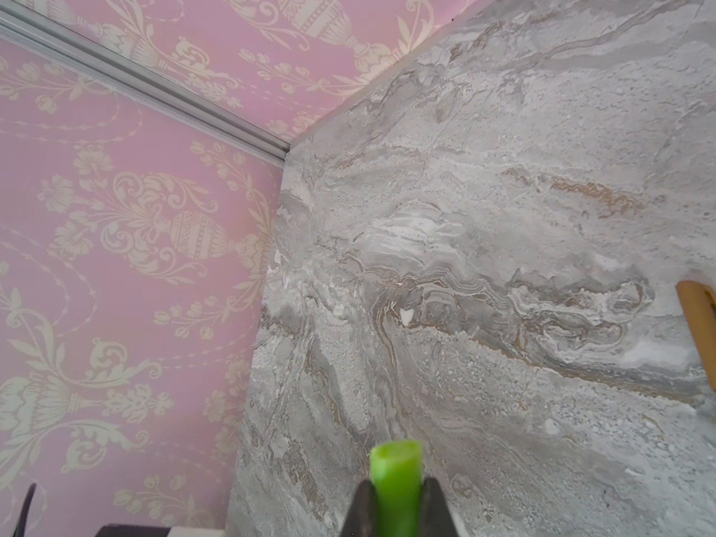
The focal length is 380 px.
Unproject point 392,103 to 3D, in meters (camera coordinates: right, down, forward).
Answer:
(0.048, -0.204, 0.511)

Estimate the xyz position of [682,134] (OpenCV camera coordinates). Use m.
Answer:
(0.212, -0.081, 0.231)

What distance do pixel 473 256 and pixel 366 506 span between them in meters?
0.291

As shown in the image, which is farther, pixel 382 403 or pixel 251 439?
pixel 251 439

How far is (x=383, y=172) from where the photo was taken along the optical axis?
0.493 m

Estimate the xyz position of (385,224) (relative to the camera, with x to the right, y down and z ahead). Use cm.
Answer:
(3.6, -5.0, 46.5)

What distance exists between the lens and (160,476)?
2.110ft

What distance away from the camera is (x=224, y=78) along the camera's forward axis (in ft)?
2.174

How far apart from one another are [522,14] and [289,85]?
395 mm

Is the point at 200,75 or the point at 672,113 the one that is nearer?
the point at 672,113

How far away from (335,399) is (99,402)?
394 millimetres

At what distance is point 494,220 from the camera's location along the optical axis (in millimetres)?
335

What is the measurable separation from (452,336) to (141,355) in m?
0.537

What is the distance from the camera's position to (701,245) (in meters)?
0.209

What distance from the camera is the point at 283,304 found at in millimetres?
634

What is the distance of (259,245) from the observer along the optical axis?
2.592 ft

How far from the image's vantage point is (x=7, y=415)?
0.550 m

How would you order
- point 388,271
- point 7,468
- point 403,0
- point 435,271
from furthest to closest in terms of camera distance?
point 7,468
point 403,0
point 388,271
point 435,271

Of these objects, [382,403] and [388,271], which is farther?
[388,271]

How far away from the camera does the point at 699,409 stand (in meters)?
0.192

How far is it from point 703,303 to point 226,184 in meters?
0.740

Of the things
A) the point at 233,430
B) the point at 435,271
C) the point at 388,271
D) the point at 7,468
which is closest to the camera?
the point at 435,271

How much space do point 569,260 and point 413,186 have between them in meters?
0.207
